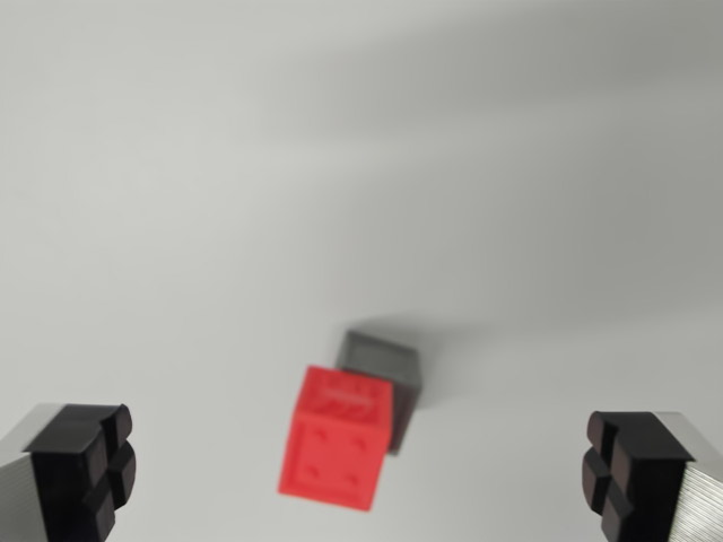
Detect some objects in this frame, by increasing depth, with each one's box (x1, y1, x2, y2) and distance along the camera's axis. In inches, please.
- red toy block: [279, 367, 393, 510], 12.2 in
- dark gray block: [337, 331, 423, 454], 14.9 in

